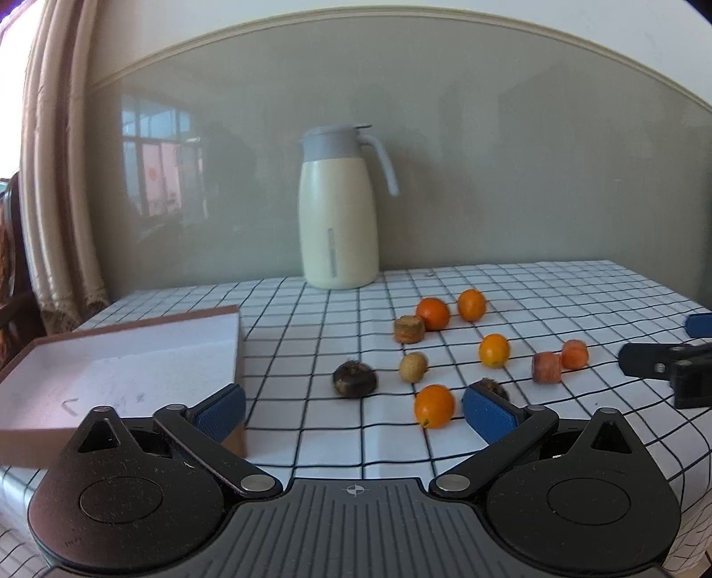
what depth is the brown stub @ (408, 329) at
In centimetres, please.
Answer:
It's about 36.1 centimetres away.
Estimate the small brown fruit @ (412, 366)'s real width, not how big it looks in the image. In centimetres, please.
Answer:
Somewhere near 2.7 centimetres.
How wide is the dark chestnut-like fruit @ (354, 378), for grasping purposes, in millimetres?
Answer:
39 millimetres wide.
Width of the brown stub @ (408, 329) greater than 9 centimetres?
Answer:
No
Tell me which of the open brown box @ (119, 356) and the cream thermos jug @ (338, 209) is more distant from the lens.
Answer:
The more distant is the cream thermos jug.
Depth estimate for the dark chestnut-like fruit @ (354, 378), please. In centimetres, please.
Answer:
Around 27.7 centimetres.
